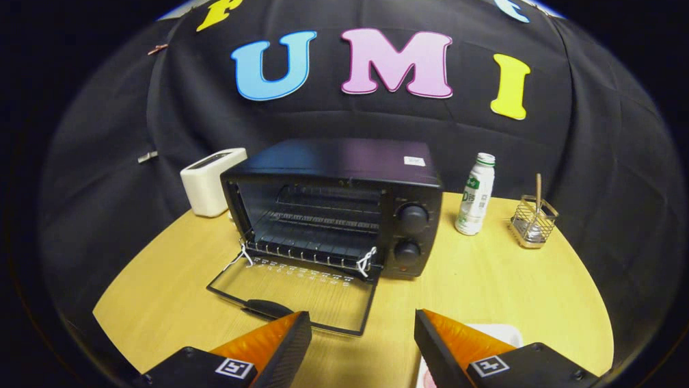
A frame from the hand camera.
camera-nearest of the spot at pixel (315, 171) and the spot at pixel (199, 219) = The spot at pixel (315, 171)
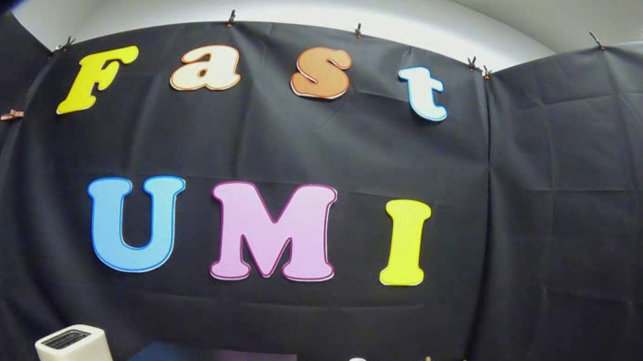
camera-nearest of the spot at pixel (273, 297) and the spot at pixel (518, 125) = The spot at pixel (273, 297)
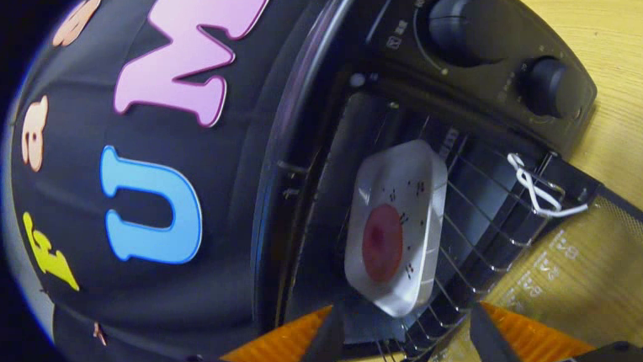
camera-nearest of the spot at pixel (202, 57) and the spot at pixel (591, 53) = The spot at pixel (591, 53)
